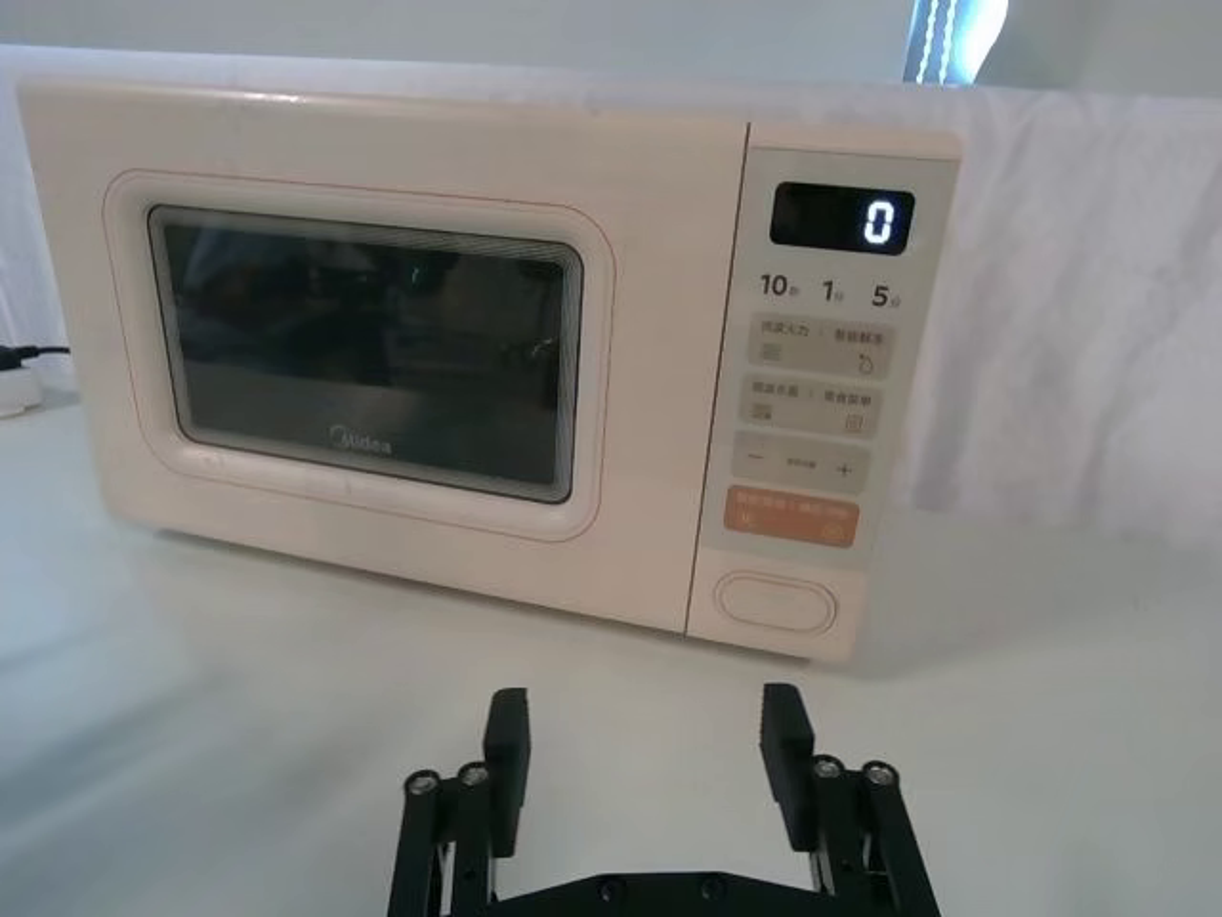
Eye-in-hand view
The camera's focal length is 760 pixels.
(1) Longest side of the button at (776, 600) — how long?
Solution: The length of the button at (776, 600) is about 5.7 cm.
